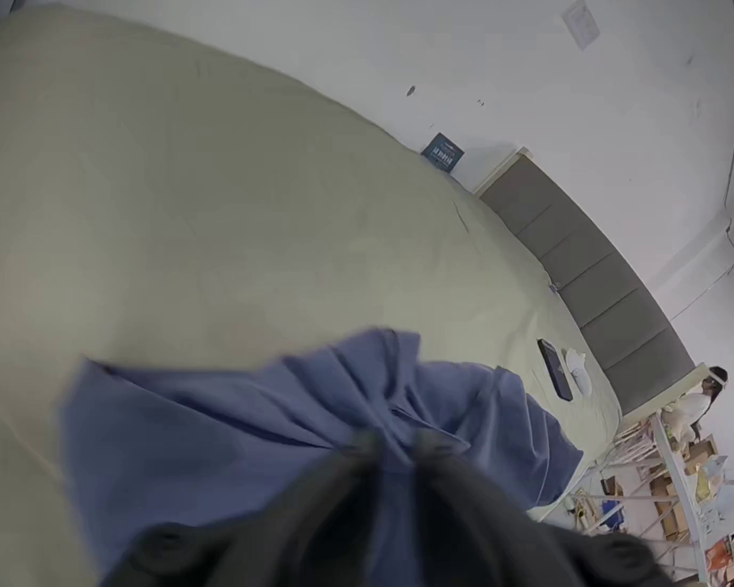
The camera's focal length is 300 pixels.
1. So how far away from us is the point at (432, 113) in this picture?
1.042 m
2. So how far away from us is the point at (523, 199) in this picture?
1.114 m
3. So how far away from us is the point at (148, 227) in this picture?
0.198 m
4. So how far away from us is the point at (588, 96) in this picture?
1.006 m
